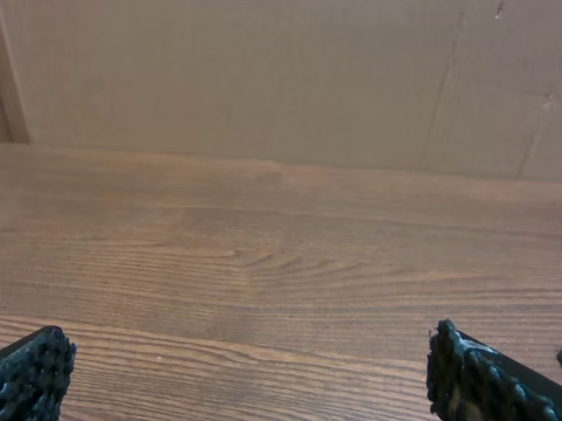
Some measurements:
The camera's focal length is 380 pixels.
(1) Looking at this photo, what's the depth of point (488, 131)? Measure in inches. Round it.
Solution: Maybe 23 in.
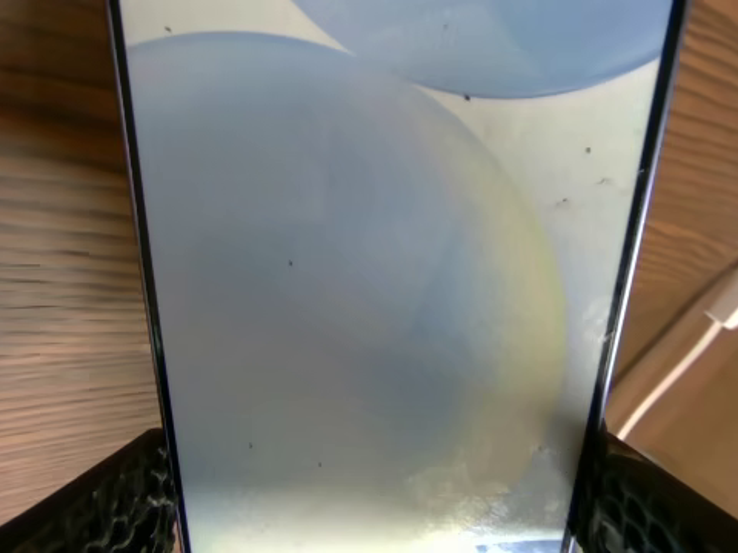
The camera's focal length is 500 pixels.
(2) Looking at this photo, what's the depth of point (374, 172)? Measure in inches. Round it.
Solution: Maybe 3 in.
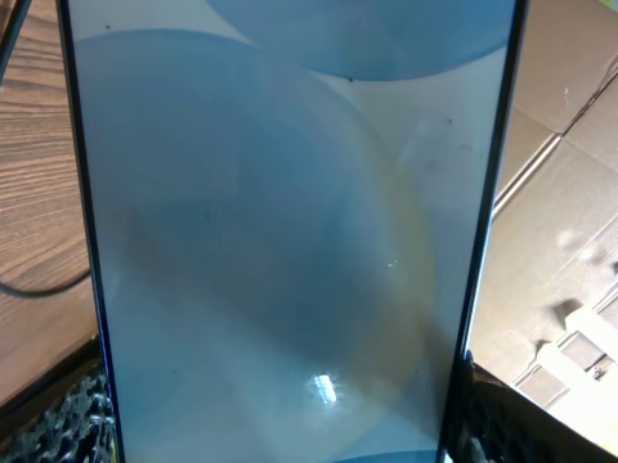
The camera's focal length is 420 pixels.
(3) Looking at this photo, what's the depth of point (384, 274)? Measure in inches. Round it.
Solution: Maybe 3 in.
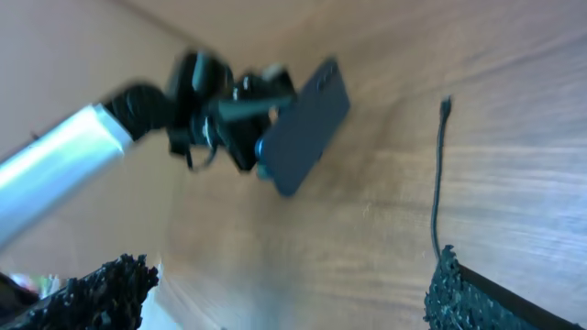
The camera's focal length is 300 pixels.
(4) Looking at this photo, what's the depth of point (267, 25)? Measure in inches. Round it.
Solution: Maybe 32 in.
